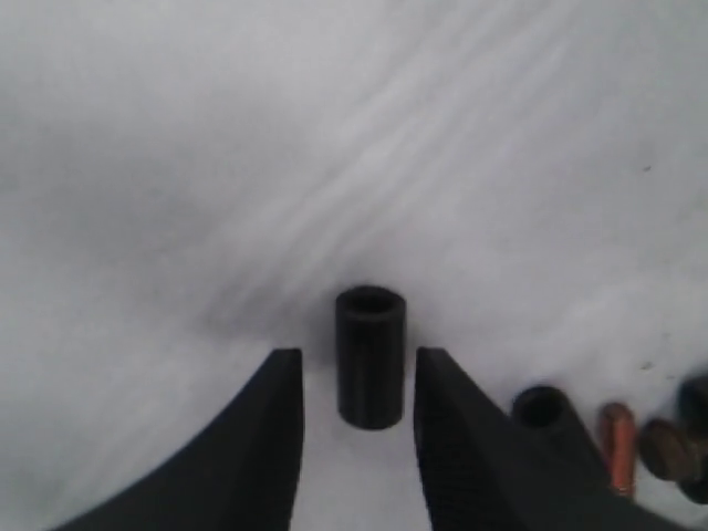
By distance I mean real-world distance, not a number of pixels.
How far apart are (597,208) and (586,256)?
14 mm

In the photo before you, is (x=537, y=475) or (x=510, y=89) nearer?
(x=537, y=475)

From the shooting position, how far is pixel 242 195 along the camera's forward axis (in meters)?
0.12

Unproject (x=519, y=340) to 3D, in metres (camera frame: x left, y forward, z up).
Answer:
(-0.047, 0.156, -0.028)

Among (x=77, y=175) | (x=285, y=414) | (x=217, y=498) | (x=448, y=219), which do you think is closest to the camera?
(x=217, y=498)

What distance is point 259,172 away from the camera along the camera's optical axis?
0.12m

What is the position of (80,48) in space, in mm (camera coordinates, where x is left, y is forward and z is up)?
(54, 109, 38)

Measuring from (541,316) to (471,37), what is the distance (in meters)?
0.08

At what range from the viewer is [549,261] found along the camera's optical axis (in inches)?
5.86

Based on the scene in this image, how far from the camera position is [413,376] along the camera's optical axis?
154mm

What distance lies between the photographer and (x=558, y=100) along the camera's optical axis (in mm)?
134

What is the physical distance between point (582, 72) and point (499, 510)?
0.11 m

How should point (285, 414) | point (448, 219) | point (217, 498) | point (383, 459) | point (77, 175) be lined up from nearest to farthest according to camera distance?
point (217, 498)
point (285, 414)
point (77, 175)
point (448, 219)
point (383, 459)

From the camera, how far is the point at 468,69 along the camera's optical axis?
126mm

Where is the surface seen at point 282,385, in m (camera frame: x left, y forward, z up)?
(0.013, 0.098, -0.026)

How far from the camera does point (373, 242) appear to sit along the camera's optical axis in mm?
136

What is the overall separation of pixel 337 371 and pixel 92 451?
0.07 meters

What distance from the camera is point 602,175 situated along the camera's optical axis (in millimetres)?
143

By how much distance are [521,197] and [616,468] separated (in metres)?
0.10

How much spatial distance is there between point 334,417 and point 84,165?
90 millimetres

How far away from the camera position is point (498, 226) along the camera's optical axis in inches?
5.59

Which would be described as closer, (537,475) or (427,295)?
(537,475)
